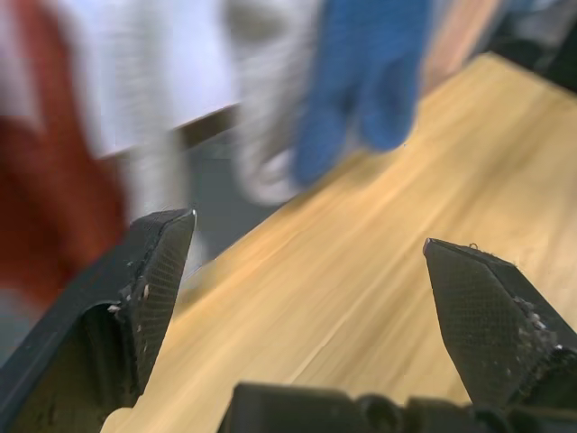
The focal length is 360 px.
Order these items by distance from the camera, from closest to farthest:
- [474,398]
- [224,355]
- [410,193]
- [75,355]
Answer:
[75,355]
[474,398]
[224,355]
[410,193]

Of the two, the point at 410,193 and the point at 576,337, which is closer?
the point at 576,337

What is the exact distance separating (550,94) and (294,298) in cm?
41.2

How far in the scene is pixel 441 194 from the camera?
32.6 cm

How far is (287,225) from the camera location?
0.300m

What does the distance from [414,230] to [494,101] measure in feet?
0.746

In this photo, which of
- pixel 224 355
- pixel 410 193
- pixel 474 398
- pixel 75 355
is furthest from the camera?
pixel 410 193

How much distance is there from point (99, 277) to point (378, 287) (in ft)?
0.770

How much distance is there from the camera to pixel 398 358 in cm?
24.0

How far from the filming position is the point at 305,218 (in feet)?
0.998

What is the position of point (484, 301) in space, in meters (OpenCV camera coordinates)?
(0.043, 0.019, 0.077)

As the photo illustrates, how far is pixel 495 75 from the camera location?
0.444 metres

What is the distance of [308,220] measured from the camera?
303mm

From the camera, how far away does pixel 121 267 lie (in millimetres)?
66

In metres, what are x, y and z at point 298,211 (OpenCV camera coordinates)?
(0.008, -0.003, 0.308)

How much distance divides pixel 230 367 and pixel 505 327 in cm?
19.8

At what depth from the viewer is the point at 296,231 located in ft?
0.973

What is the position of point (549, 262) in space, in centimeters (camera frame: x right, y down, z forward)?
(21.4, 4.0, 28.8)

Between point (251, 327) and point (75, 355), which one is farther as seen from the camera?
point (251, 327)

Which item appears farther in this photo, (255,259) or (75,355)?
(255,259)

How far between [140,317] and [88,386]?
0.54 inches

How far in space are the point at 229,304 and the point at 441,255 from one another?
19.1cm

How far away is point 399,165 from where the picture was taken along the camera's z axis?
1.130 ft
